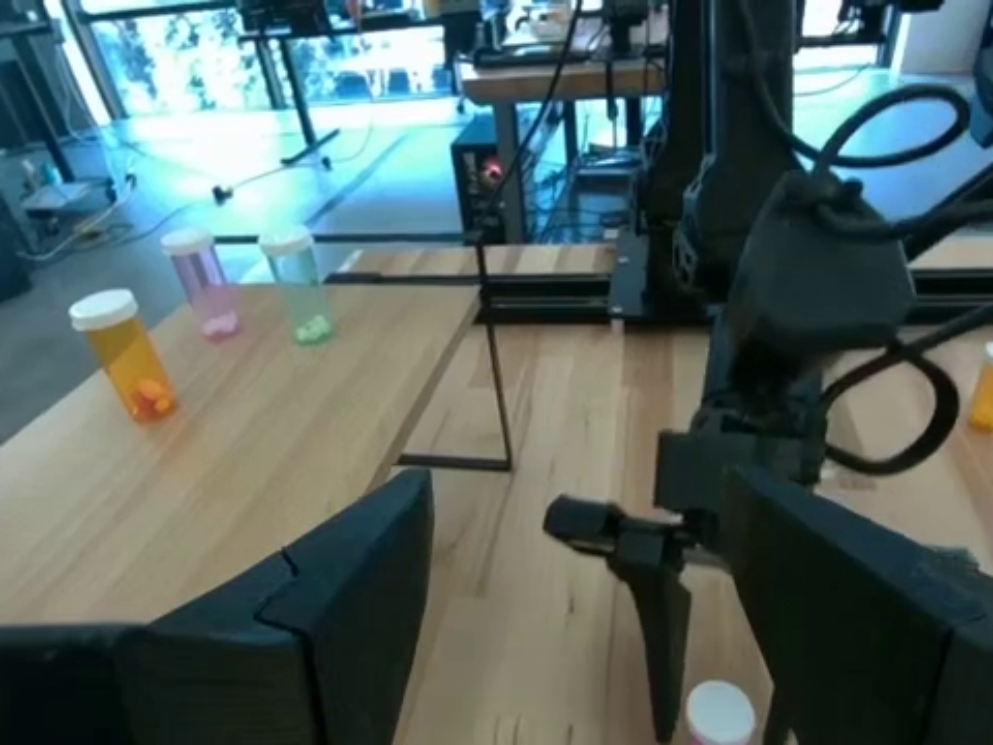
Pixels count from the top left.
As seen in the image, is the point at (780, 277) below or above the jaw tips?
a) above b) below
a
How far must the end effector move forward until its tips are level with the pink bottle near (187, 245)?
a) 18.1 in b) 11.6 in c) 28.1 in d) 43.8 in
b
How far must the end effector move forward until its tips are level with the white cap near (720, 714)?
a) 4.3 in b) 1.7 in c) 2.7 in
a
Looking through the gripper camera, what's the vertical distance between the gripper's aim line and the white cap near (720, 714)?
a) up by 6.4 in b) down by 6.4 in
b
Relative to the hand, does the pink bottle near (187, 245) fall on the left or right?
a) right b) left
b
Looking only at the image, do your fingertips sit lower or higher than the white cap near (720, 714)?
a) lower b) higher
b
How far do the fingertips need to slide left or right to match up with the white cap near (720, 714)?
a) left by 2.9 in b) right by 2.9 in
b
